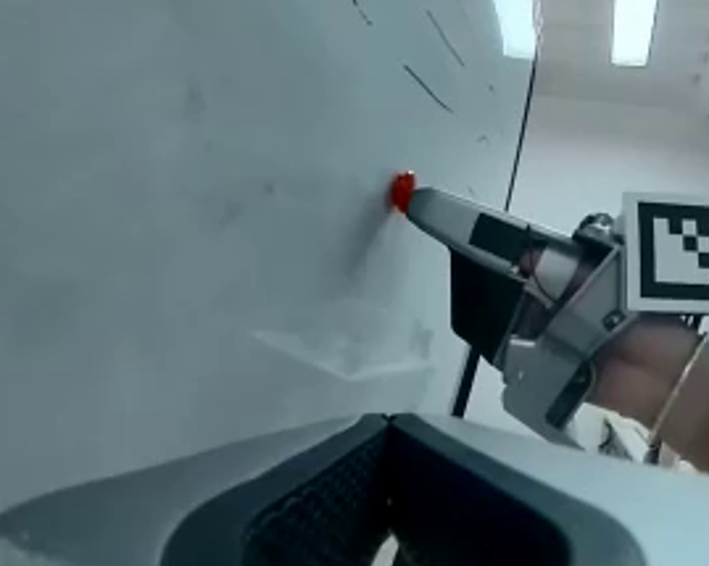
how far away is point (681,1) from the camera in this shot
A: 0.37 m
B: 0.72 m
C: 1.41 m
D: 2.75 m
C: 1.41 m
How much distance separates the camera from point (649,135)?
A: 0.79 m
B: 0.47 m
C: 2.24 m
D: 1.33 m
C: 2.24 m
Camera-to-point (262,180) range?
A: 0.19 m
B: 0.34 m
A: 0.19 m
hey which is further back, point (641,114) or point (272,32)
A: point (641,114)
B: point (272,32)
A: point (641,114)
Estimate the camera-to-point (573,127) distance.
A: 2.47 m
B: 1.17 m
A: 2.47 m
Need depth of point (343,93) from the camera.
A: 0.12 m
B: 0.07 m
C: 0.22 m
C: 0.22 m
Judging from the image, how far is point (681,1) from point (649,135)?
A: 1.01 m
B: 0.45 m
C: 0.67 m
A: 1.01 m
